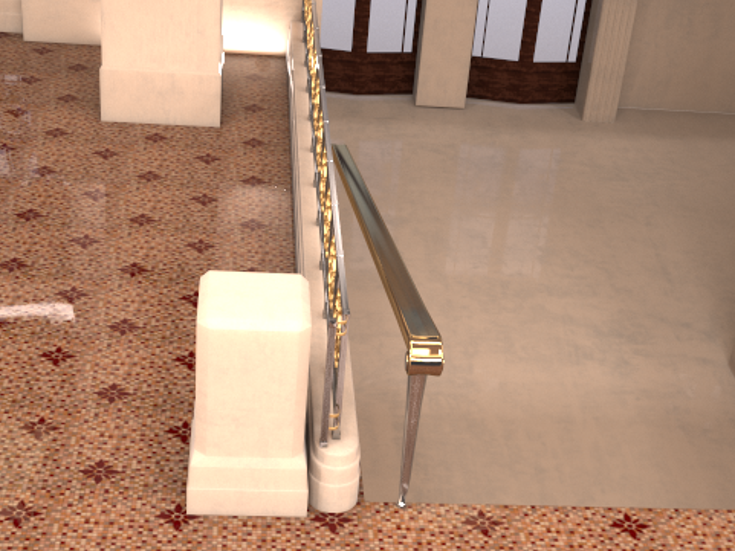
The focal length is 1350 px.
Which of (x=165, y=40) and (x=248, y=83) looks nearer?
(x=165, y=40)

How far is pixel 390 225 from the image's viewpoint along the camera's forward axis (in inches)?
551

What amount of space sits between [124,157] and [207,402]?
128 inches

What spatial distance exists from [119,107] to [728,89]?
11410 mm

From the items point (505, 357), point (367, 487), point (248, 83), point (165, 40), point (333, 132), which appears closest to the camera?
point (165, 40)

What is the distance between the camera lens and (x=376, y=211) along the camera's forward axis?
6.84 metres

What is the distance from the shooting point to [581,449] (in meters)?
10.7

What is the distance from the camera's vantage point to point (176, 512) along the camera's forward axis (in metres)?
4.91

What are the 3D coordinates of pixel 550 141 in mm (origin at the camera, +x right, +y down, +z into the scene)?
(2212, -1609, 16382)

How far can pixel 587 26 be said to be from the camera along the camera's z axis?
670 inches

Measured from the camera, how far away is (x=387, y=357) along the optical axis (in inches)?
460

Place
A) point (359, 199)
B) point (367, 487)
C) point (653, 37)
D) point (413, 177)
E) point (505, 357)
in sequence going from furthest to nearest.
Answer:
point (653, 37) > point (413, 177) > point (505, 357) > point (367, 487) > point (359, 199)

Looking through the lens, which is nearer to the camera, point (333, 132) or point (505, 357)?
point (505, 357)

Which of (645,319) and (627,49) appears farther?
(627,49)

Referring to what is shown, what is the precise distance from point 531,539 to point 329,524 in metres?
0.75

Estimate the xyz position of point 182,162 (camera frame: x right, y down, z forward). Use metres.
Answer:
(-1.04, -0.63, 7.66)

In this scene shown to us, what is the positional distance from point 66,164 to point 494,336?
555 centimetres

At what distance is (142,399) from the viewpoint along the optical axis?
554cm

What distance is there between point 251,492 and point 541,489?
5650mm

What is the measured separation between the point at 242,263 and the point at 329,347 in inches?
80.1

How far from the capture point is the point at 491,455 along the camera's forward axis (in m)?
10.5

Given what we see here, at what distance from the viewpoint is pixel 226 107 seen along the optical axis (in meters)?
8.43

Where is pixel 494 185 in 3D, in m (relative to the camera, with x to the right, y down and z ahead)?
(1.41, -0.99, 15.09)
